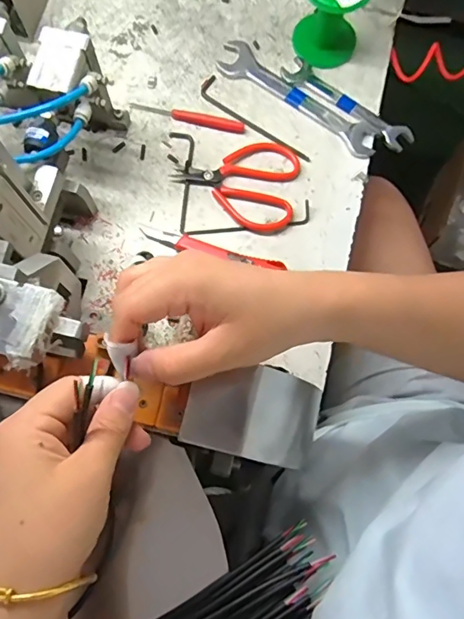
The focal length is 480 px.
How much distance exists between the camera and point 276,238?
488mm

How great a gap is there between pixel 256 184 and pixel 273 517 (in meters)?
0.322

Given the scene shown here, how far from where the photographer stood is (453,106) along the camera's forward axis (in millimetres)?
1292

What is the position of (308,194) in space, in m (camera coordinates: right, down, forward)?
(0.077, -0.117, 0.500)

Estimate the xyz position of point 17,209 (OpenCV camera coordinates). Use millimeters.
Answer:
(-151, -70, 330)

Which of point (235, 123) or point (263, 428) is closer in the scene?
point (263, 428)

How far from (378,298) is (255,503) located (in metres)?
0.286

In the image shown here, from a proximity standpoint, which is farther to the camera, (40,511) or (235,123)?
(235,123)

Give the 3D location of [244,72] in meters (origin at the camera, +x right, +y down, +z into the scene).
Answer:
(0.013, -0.256, 0.534)

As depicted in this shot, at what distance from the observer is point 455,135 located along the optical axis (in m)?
1.321

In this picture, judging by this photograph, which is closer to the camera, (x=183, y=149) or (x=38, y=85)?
(x=38, y=85)

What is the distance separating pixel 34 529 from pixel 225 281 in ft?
0.480

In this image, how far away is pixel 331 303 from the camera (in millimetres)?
274

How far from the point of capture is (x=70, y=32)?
41.5 centimetres

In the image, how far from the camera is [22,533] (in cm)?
19.4

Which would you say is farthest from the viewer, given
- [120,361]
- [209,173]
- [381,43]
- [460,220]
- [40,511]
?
[460,220]

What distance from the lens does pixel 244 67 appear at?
21.08 inches

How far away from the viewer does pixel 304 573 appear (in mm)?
298

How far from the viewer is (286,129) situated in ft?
1.700

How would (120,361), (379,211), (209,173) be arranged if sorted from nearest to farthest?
1. (120,361)
2. (209,173)
3. (379,211)

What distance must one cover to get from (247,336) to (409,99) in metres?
1.235

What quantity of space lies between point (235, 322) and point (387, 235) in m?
0.404

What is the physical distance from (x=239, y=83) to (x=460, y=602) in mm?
504
